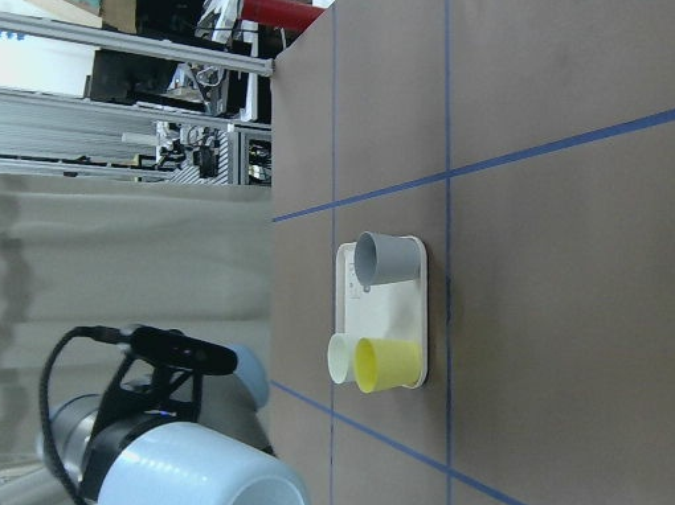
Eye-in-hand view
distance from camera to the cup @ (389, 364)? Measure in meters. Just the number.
0.823

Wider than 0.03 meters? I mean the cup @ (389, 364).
Yes

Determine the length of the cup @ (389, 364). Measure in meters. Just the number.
0.095

